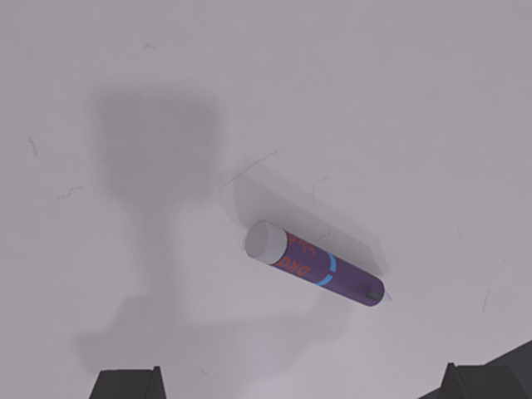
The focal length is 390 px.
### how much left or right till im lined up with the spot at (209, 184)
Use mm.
Left 30 millimetres

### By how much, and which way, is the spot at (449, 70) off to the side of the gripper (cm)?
Right 5.3 centimetres

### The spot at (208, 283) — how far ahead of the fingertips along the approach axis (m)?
0.063 metres

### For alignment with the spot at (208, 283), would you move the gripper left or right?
Left

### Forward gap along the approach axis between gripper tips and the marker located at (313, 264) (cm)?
5.7 centimetres

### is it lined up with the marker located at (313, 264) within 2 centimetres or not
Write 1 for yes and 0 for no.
1

